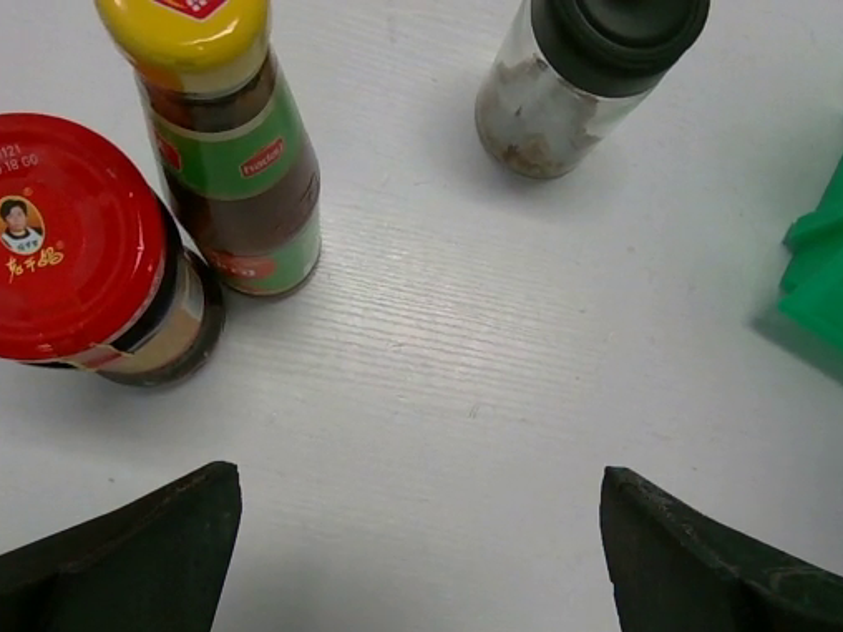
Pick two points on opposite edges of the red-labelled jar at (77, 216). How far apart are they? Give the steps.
True span ~ 6.3 cm
Endpoints: (47, 366), (94, 133)
Apparent span = sqrt((94 - 47)**2 + (366 - 133)**2) = 238 px
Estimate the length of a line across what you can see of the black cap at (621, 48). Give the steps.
True span ~ 5.3 cm
Endpoints: (541, 48), (687, 48)
Apparent span = 687 - 541 = 146 px
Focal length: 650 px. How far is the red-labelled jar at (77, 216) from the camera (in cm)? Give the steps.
Depth = focal length * true span / apparent span = 650 * 6.3 / 238 = 17.2 cm
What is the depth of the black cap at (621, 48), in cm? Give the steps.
Depth = focal length * true span / apparent span = 650 * 5.3 / 146 = 23.6 cm
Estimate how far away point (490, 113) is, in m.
0.31
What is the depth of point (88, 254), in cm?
17.0
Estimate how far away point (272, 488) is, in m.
0.31
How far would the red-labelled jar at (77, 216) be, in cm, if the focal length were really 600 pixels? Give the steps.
Depth = focal length * true span / apparent span = 600 * 6.3 / 238 = 15.9 cm
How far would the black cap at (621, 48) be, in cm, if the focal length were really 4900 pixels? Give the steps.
Depth = focal length * true span / apparent span = 4900 * 5.3 / 146 = 177.9 cm
